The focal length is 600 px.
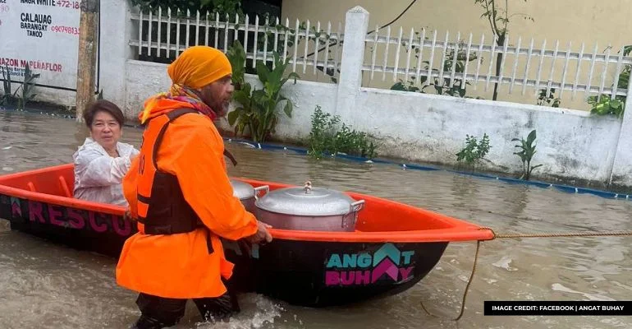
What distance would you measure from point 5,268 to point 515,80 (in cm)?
659

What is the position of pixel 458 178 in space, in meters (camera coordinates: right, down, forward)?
(1.84, 0.19, 7.79)

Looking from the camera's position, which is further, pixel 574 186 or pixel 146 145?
pixel 574 186

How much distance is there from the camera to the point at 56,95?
1073 cm

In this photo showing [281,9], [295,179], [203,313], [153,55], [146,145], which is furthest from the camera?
[281,9]

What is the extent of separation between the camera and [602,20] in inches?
403

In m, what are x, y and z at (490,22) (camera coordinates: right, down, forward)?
(3.03, -2.46, 10.49)

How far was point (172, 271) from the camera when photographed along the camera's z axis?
2.78 m

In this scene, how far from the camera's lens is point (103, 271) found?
13.5 feet

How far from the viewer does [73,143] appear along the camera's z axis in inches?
316

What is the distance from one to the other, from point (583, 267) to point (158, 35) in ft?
24.1

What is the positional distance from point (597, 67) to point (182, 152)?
30.4ft

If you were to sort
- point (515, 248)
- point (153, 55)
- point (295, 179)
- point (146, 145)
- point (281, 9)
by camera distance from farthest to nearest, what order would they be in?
point (281, 9), point (153, 55), point (295, 179), point (515, 248), point (146, 145)

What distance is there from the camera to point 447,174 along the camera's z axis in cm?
804

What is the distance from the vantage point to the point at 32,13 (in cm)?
1064

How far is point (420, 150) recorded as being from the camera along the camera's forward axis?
8578 millimetres

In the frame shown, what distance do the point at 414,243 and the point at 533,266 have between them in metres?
1.72

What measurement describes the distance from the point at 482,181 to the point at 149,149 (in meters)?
5.75

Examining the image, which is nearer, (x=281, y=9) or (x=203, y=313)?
(x=203, y=313)

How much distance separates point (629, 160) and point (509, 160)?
1457 millimetres

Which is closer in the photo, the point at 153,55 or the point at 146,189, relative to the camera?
the point at 146,189

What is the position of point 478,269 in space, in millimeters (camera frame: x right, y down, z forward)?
(1189, 767, 4434)

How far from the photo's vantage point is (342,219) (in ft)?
11.5
